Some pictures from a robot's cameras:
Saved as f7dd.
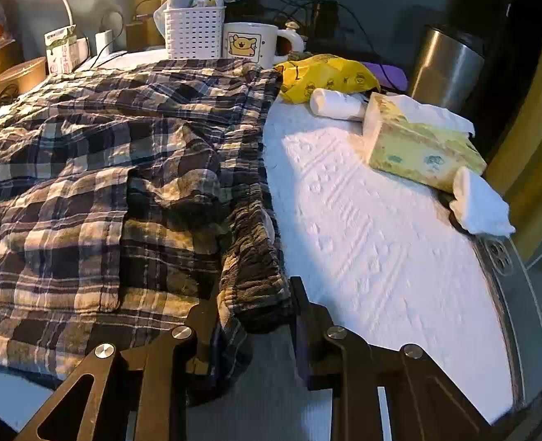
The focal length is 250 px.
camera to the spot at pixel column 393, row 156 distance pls 197 millimetres
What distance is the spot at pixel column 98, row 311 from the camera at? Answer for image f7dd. 87 millimetres
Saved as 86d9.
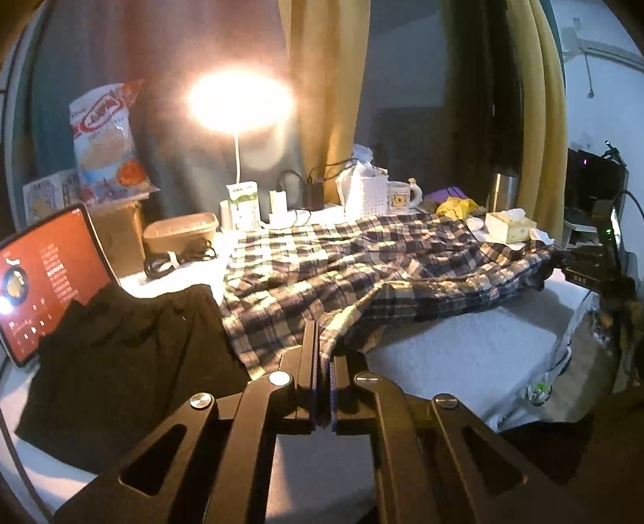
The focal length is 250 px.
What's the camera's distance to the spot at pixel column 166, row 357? 211 millimetres
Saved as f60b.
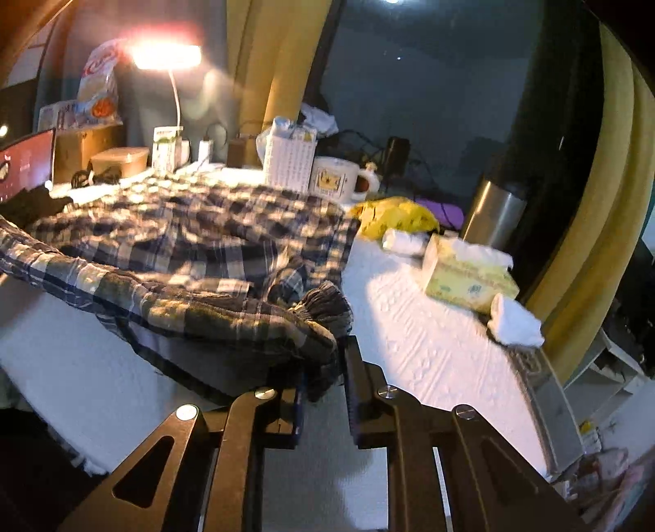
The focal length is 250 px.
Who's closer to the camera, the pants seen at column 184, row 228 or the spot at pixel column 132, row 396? the spot at pixel column 132, row 396
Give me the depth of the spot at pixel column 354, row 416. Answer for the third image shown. 68 millimetres
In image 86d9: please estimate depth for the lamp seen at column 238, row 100 416 millimetres
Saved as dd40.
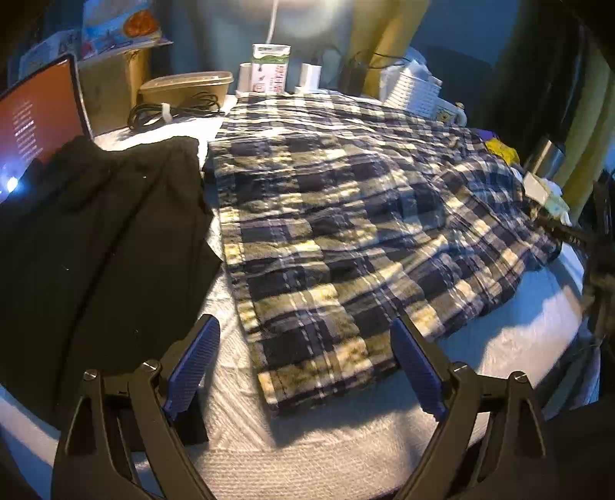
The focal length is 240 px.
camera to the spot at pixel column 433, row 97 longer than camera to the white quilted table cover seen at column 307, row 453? yes
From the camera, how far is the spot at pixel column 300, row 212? 165 millimetres
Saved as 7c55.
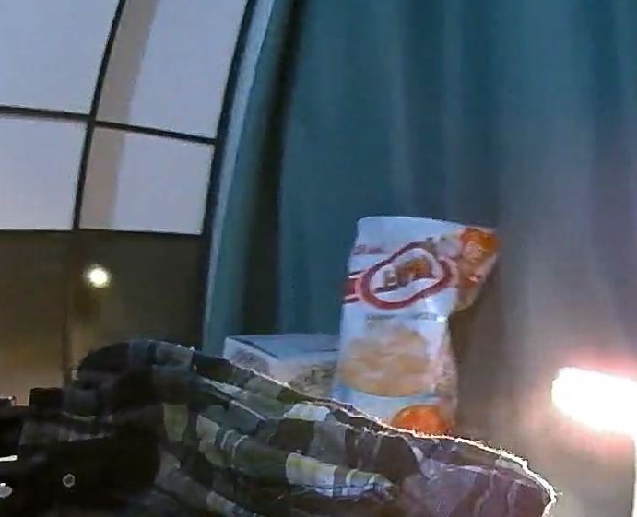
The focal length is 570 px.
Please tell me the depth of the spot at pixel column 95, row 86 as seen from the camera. 585 millimetres
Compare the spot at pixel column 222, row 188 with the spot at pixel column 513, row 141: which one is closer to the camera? the spot at pixel column 513, row 141
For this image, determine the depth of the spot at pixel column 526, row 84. 566 millimetres
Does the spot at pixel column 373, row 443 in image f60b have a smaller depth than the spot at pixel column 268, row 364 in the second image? yes
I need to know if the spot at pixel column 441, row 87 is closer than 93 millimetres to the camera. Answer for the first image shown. no
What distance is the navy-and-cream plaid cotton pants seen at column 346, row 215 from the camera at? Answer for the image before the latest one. 171 millimetres
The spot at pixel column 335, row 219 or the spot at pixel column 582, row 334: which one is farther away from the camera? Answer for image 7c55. the spot at pixel column 335, row 219
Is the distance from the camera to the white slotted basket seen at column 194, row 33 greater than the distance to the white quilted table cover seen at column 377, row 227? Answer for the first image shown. yes
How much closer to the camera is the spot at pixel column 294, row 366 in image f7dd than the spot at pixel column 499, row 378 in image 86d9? 87 millimetres
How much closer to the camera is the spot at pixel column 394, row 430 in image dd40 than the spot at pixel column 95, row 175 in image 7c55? 519 millimetres
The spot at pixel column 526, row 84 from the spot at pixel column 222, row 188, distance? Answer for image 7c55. 385 millimetres
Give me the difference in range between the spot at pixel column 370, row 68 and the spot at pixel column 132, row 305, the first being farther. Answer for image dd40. 285 millimetres
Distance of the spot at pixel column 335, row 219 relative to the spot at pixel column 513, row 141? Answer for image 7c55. 269 millimetres
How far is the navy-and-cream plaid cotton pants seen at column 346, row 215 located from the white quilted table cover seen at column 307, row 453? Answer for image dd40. 153 millimetres
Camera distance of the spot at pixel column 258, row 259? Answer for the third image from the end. 222 millimetres
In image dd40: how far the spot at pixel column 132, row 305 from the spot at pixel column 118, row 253 39 millimetres
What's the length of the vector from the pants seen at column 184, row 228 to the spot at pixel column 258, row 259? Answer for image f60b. 101 millimetres
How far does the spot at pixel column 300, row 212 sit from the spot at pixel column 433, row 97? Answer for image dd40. 474 millimetres
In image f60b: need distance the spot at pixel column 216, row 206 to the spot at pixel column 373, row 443 346 millimetres
